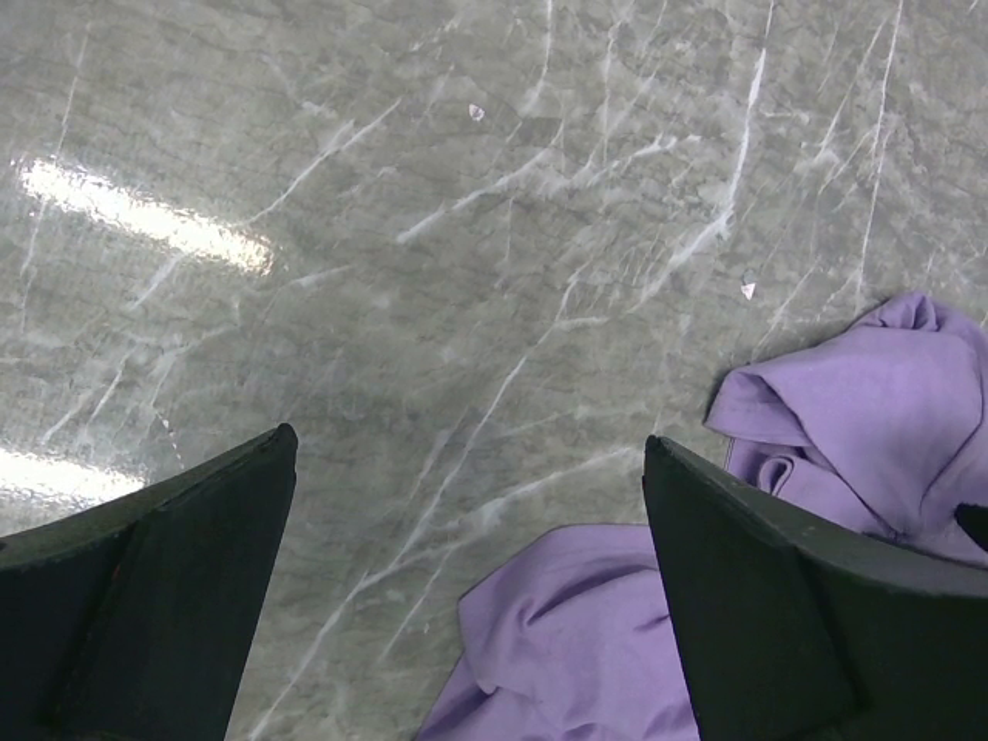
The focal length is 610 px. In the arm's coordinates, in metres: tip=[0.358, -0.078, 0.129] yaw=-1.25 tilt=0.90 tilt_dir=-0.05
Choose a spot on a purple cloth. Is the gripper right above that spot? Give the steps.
Purple cloth: at (859, 428)
Where the gripper would land: (364, 400)
Gap right in the image: about 0.263 m
Gap up in the image: about -0.019 m
Image right, in the arm's axes = (cos(yaw), sin(yaw)) = (cos(-1.25), sin(-1.25)) = (0.315, -0.949)
Image up, in the arm's axes = (-sin(yaw), cos(yaw)) = (0.949, 0.315)
Move = gap right * image right + gap up * image up = 0.263 * (0.315, -0.949) + (-0.019) * (0.949, 0.315) = (0.065, -0.256) m
Goal = tip + move = (0.358, -0.078) + (0.065, -0.256) = (0.423, -0.334) m
Length of the move = sqrt(0.065^2 + (-0.256)^2) = 0.264 m
Lined up (within 0.02 m)? 0.264 >= 0.02, so no
